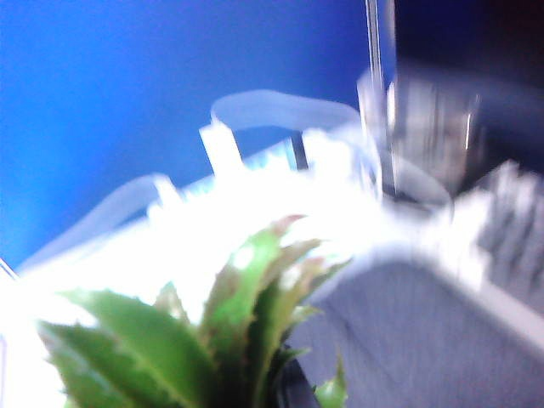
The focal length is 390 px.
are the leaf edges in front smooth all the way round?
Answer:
no, they're jagged
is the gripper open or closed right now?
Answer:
can't tell, no clear gripper visible
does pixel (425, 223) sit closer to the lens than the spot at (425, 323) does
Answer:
no
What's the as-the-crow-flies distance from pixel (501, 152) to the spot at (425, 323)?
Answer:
about 207 mm
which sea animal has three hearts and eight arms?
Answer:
an octopus
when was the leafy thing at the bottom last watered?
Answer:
A photo can't show when it was last watered.
